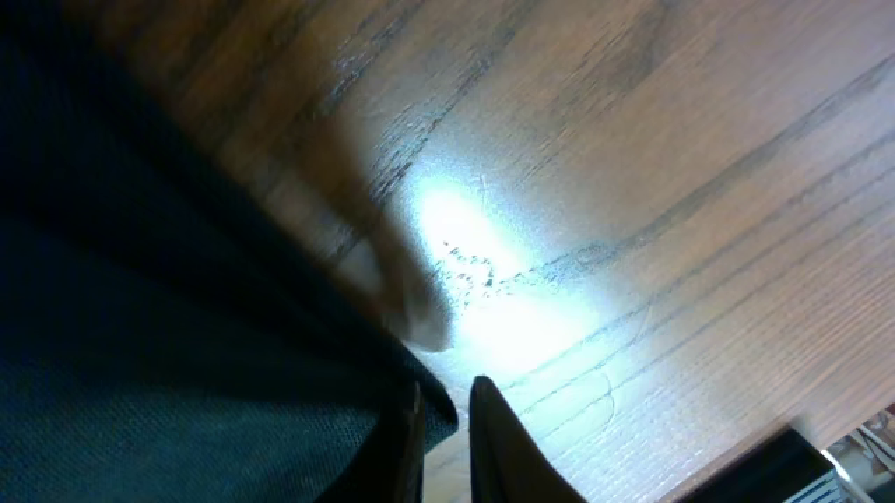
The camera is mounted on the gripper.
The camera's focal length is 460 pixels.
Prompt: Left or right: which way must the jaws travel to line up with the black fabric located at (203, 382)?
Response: left

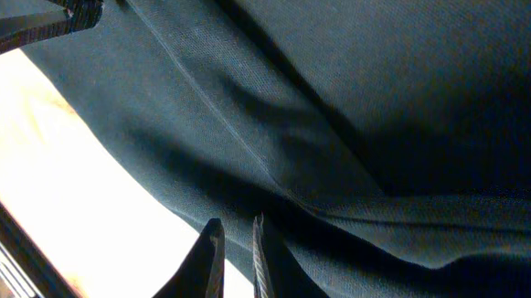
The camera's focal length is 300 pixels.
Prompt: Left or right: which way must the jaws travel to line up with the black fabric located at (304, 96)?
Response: right

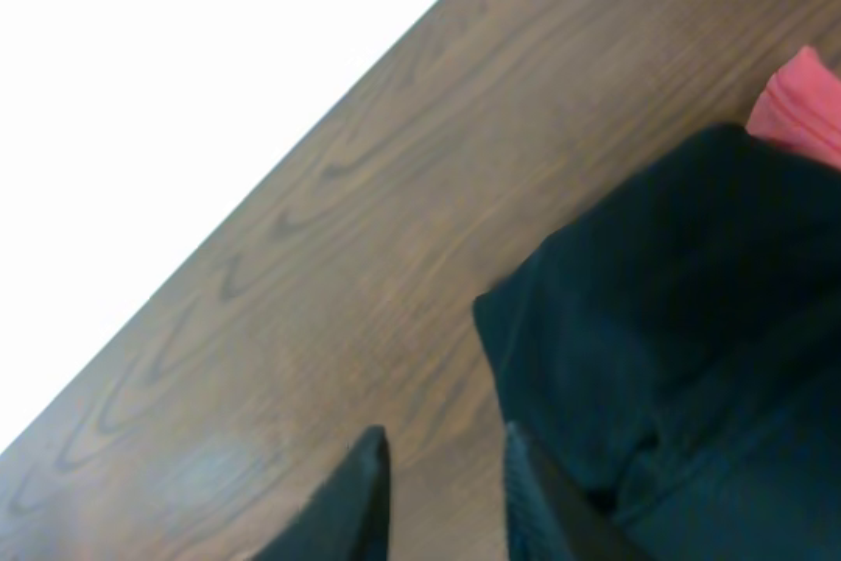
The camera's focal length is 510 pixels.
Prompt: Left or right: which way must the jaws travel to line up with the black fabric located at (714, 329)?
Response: right

